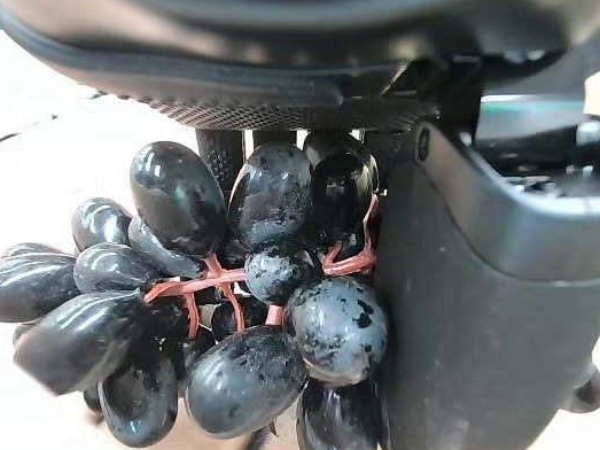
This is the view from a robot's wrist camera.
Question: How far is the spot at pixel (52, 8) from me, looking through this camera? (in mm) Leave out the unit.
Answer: 49

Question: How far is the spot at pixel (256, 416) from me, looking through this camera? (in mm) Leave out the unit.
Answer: 69

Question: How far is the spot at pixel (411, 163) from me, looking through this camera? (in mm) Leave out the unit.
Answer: 61

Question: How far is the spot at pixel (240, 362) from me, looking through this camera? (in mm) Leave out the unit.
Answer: 69

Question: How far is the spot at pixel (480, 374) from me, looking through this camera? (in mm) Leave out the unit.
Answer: 53

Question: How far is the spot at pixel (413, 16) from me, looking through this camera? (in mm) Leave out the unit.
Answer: 44

